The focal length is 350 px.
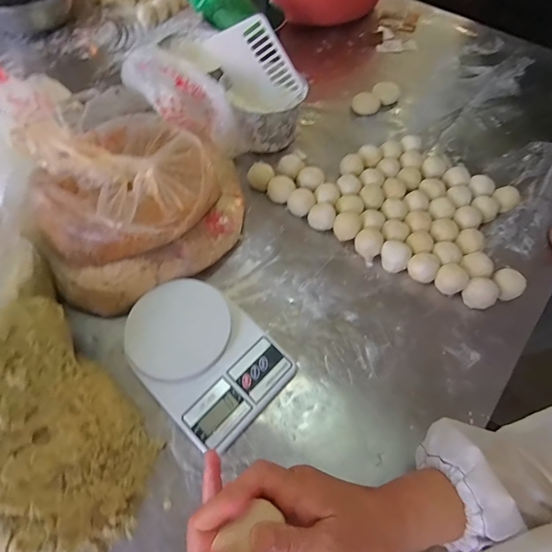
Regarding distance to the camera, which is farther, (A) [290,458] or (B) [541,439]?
(A) [290,458]

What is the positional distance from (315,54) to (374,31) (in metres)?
0.169

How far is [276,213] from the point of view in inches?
23.86

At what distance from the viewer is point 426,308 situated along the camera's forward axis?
51.7 centimetres

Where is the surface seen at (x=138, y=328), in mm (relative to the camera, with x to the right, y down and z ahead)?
(-181, 70, 468)

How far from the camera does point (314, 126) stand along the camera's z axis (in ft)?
2.361

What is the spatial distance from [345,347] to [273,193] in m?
0.282

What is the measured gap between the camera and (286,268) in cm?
55.5

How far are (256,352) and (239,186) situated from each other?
28.2cm

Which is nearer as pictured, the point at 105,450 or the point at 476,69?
the point at 105,450

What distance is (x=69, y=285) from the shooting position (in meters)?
0.481

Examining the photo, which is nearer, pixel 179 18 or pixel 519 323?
pixel 519 323

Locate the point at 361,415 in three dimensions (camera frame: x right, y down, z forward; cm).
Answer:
(10.7, 17.4, 44.3)

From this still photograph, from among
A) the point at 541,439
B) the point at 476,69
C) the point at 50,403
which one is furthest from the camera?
the point at 476,69

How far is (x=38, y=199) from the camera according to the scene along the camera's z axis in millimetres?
445

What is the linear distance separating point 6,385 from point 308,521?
0.310m

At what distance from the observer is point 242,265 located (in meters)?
0.553

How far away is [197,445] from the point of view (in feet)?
1.365

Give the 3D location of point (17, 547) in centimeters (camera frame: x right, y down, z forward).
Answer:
(-23.0, 24.0, 31.5)

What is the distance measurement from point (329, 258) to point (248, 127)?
0.271m

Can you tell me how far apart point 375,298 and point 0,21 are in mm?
1020

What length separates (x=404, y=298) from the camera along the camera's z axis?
0.528 metres

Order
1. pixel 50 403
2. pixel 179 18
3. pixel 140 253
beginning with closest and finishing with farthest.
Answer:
pixel 50 403, pixel 140 253, pixel 179 18
